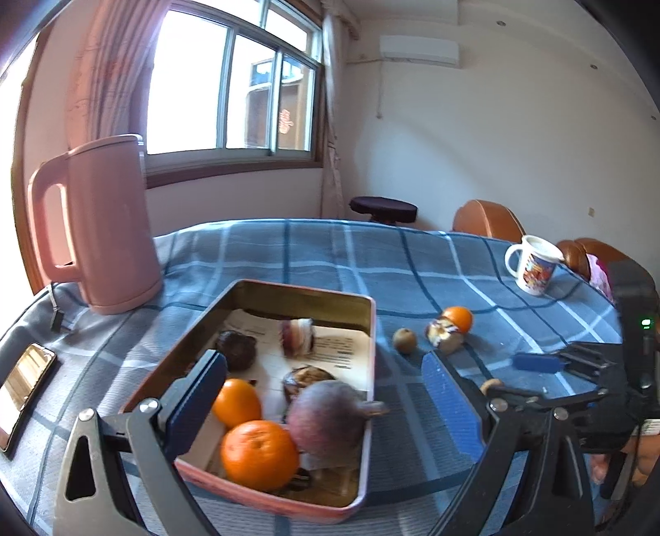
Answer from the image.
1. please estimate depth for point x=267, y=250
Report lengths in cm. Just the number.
38.3
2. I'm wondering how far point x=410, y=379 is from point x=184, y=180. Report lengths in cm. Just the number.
122.6
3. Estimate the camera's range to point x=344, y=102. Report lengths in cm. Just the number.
211.0
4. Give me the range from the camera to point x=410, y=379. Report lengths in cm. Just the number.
20.7
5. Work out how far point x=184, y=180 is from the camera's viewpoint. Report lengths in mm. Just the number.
1000
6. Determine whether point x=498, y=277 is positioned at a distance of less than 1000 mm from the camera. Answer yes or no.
Yes.
